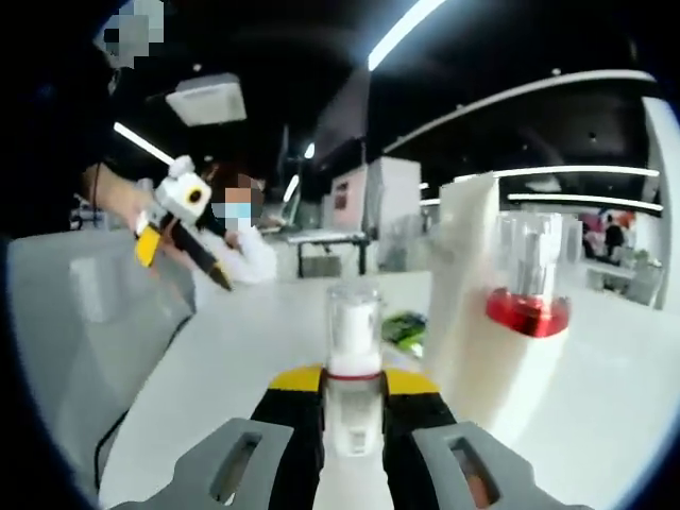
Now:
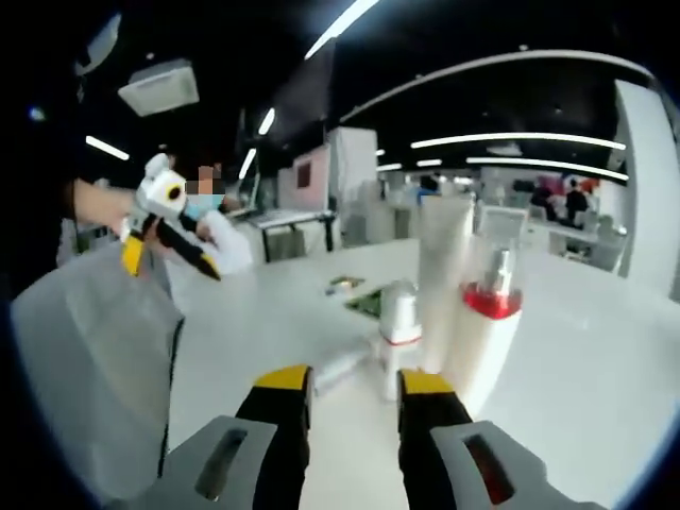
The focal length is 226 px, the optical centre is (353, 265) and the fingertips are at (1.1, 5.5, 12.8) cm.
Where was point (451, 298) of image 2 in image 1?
[471, 309]
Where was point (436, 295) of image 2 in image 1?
[452, 307]
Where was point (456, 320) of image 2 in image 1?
[479, 339]
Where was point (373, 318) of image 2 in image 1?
[391, 343]
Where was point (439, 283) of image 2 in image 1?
[455, 290]
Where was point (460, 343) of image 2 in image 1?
[481, 370]
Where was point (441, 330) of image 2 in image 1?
[459, 354]
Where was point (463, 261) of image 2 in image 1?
[485, 259]
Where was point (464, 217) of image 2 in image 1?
[485, 200]
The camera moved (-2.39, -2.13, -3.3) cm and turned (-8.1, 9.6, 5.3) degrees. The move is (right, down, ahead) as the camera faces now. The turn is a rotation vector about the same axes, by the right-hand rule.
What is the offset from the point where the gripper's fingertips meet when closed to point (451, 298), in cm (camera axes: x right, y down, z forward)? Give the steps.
In image 1: (471, 309)
Lens distortion: significant, but it mostly cancels in the depth
With the camera's turn undone = (471, 309) rotated by (8.1, -9.6, -5.3) degrees = (427, 266)
Shift in y = 266 - 298 = -32 px
Pixels from centre = 266 - 265 = 1 px
Depth = (focal length * move down - pixels from centre * move ahead) / shift = (226 * (-2.13) - 1 * (-3.3)) / (-32) = (-481.38 - (-3.3)) / (-32) = -478.08 / (-32) = 14.9 cm
Right of the camera: about 6.9 cm
Down from the camera: about 2.3 cm
Offset = (right, down, depth) - fingertips = (6.9, 2.3, 14.9) - (1.1, 5.5, 12.8) = (5.8, -3.2, 2.1) cm
Would the fingertips close on that exact spot? no
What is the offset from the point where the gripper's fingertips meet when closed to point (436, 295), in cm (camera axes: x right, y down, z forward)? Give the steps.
In image 1: (452, 307)
Lens distortion: small
With the camera's turn undone = (452, 307) rotated by (8.1, -9.6, -5.3) degrees = (410, 266)
Shift in y = 266 - 295 = -29 px
Pixels from centre = 266 - 265 = 1 px
Depth = (focal length * move down - pixels from centre * move ahead) / shift = (226 * (-2.13) - 1 * (-3.3)) / (-29) = (-481.38 - (-3.3)) / (-29) = -478.08 / (-29) = 16.5 cm
Right of the camera: about 6.3 cm
Down from the camera: about 2.3 cm
Offset = (right, down, depth) - fingertips = (6.3, 2.3, 16.5) - (1.1, 5.5, 12.8) = (5.2, -3.2, 3.7) cm
Would the fingertips close on that exact spot? no
